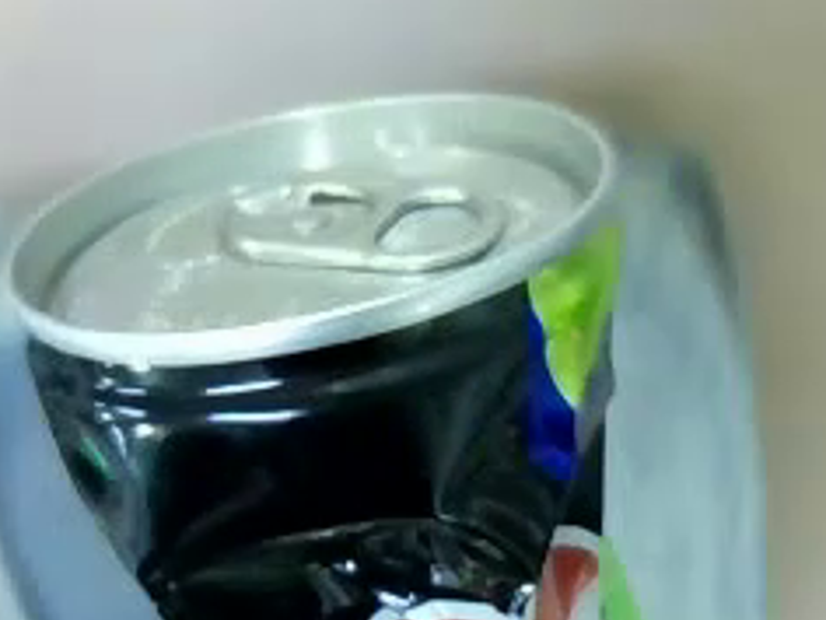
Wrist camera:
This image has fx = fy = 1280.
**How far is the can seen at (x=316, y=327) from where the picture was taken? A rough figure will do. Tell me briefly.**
The can seen at (x=316, y=327) sits 11 cm from the camera.

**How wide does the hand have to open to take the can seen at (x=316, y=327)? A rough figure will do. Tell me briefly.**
The width of the can seen at (x=316, y=327) is 5 cm.

